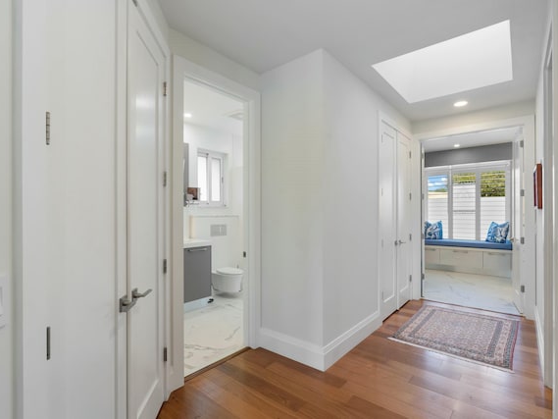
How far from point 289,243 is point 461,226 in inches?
240

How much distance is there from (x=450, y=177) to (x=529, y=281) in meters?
4.04

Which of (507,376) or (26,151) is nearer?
(26,151)

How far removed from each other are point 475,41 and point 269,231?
2.84 meters

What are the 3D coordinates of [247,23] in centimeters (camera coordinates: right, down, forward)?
(-23, -135, 212)

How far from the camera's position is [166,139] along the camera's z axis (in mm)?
2035

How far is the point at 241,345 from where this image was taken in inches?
112

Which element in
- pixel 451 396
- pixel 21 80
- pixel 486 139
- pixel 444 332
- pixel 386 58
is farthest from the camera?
pixel 486 139

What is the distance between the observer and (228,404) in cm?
197

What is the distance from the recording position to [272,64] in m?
2.70

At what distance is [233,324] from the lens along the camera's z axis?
134 inches

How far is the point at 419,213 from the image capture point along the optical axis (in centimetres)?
459

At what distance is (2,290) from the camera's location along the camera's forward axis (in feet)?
2.21

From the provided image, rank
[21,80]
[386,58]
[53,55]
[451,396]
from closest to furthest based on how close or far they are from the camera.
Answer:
[21,80] → [53,55] → [451,396] → [386,58]

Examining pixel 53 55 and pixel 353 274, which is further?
pixel 353 274

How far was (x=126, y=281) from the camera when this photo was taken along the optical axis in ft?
4.66

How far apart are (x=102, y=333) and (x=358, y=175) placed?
2540 millimetres

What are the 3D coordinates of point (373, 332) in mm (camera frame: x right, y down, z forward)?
(1023, 1338, 3225)

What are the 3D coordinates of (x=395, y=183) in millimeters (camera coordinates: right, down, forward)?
(1543, -350, 3927)

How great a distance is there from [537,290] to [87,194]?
4.22 m

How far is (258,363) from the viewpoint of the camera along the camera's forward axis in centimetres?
251

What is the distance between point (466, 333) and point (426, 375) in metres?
1.17

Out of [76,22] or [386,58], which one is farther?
[386,58]
